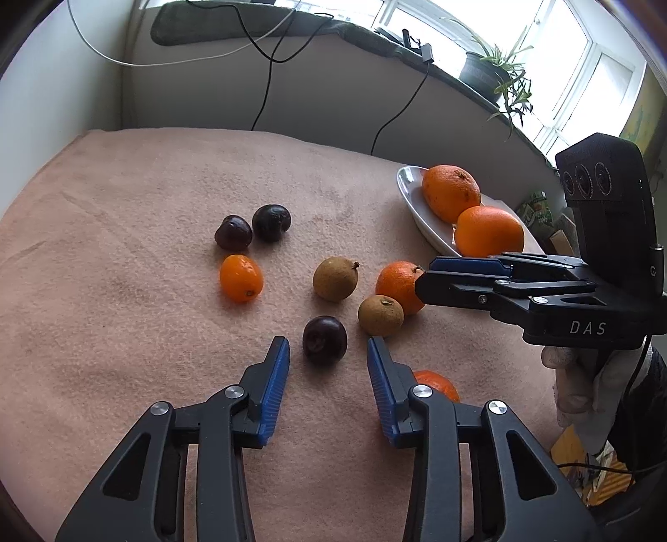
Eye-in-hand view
Q: please estimate depth for the cloth-covered worktop
Reply in plain English.
A: I'd estimate 6.2 in.
Q: Quick one: depth of the dark plum? Reply in plain English.
A: The dark plum sits about 4.8 in away.
Q: What would you say the width of the dark plum is? Reply in plain English.
A: Around 0.9 in, I'd say.
